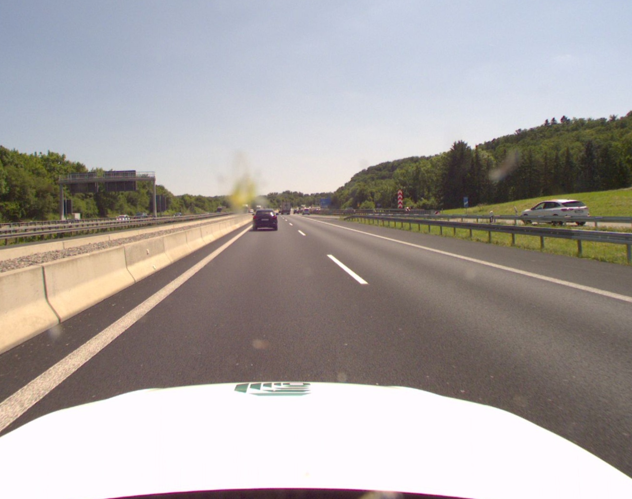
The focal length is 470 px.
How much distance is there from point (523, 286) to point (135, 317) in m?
6.91

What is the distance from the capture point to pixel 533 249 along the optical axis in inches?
680

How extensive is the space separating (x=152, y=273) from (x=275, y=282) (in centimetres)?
337

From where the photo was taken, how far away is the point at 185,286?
932cm

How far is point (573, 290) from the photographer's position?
8836 mm

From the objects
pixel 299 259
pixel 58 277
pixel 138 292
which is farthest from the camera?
pixel 299 259

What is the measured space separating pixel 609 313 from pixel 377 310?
317 cm

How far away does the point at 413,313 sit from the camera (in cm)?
692

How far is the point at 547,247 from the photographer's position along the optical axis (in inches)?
657

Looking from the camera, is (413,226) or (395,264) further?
(413,226)

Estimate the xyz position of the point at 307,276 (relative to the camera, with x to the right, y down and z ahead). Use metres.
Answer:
(-0.26, 0.58, 10.56)

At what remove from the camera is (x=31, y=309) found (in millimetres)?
5692

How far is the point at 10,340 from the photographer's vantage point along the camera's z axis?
5.05 metres

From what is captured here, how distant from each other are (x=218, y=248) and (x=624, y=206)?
157 feet

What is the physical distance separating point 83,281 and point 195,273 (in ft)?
12.6

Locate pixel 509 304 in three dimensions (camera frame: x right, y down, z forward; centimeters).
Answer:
(288, 79, 758)

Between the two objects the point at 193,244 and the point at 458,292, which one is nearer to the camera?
the point at 458,292

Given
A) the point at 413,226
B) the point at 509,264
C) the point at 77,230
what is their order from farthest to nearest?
the point at 77,230 > the point at 413,226 > the point at 509,264

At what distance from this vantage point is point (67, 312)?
6.42 meters

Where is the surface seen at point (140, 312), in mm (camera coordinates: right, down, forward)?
(-2672, 926, 6861)

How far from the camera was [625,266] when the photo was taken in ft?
40.3

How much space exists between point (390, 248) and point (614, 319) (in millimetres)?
11068

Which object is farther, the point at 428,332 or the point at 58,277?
the point at 58,277
